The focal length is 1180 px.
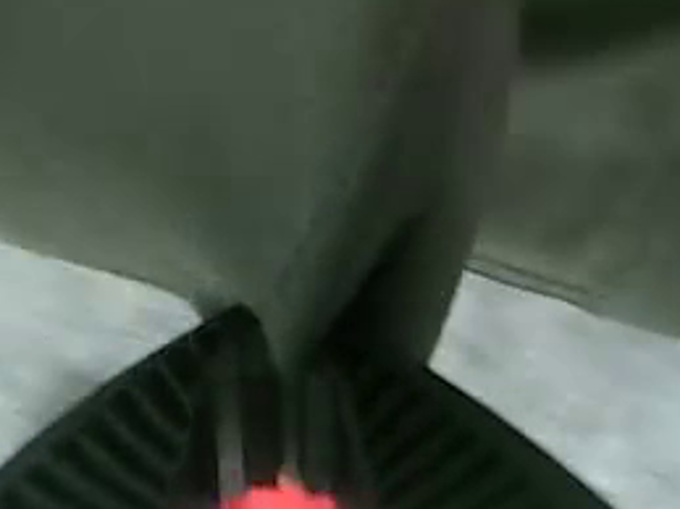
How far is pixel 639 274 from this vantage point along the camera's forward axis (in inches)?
7.88

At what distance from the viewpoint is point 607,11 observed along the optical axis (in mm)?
185

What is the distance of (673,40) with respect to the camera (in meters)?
0.18

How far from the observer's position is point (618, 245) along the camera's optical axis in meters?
0.20

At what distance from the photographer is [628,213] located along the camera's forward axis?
0.644ft

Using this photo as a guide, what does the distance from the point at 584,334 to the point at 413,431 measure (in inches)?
4.71

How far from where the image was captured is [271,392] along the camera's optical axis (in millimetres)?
125

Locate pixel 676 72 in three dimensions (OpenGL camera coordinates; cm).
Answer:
(5.4, 2.9, -18.7)

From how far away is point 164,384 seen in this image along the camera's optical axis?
11.8 centimetres

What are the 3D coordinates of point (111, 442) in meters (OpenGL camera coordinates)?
(-0.021, -0.017, -0.109)

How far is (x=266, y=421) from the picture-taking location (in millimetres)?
125

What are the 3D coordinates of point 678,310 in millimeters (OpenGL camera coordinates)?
(58, -10, -205)

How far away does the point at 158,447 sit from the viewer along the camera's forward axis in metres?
0.11
